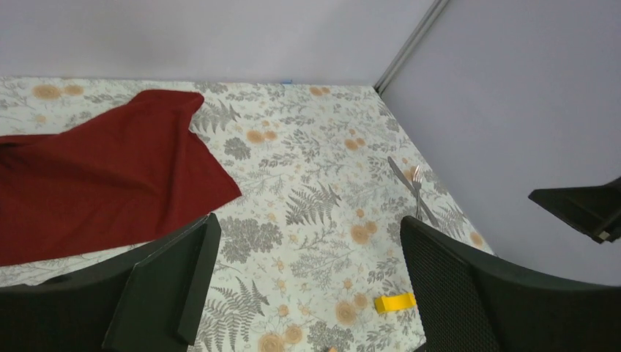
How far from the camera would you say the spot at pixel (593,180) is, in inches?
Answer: Maybe 27.1in.
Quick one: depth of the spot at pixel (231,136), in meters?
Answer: About 0.682m.
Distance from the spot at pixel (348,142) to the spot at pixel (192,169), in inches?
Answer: They're about 16.3in apart.
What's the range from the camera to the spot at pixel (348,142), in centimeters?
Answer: Depth: 83.9cm.
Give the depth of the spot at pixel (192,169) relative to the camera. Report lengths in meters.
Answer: The depth is 0.585m.
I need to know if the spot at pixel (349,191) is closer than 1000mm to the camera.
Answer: Yep.
